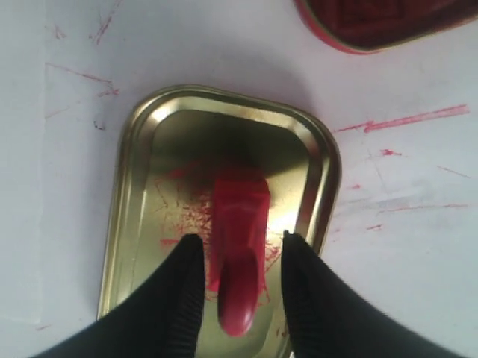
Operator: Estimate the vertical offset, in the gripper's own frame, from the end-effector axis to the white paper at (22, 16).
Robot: up by 0.074m
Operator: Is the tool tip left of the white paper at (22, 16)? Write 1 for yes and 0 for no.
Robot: 0
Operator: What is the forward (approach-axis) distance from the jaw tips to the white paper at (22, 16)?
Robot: 0.043m
